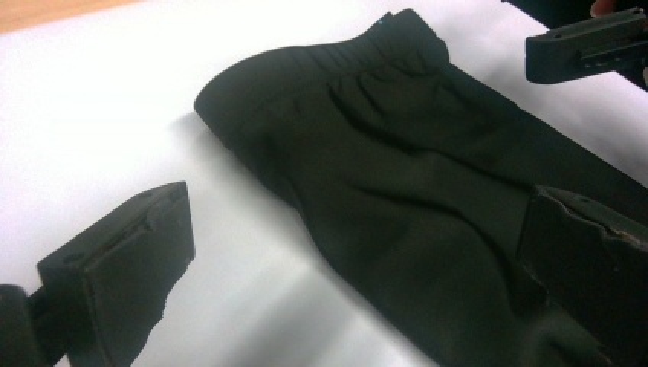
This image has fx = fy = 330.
Ranking the spot at (x=445, y=80) and the spot at (x=382, y=162) by distance from the camera, which comes out farther?
a. the spot at (x=445, y=80)
b. the spot at (x=382, y=162)
a
How far off is the spot at (x=468, y=205) from the spot at (x=382, y=162)?
a. 4.3 inches
b. 0.9 inches
c. 2.0 inches
c
Depth reading at the spot at (x=468, y=205)?
a. 4.6 inches
b. 6.9 inches
c. 3.1 inches
b
Give me the range from the camera to the spot at (x=184, y=164).
a. 21.4 inches
b. 14.1 inches
c. 6.1 inches
d. 9.3 inches
c
Distance of the spot at (x=184, y=164) relative to the spot at (x=358, y=155)?
a. 6.4 inches
b. 3.4 inches
c. 0.9 inches
d. 1.8 inches
b
what is distance of the spot at (x=243, y=173) to the camera
a. 22.1 inches
b. 11.7 inches
c. 41.8 inches
d. 6.2 inches
d
I want to know how far the spot at (x=265, y=64) is from the camera.
a. 30.2 inches
b. 13.8 inches
c. 6.3 inches
d. 66.3 inches
c
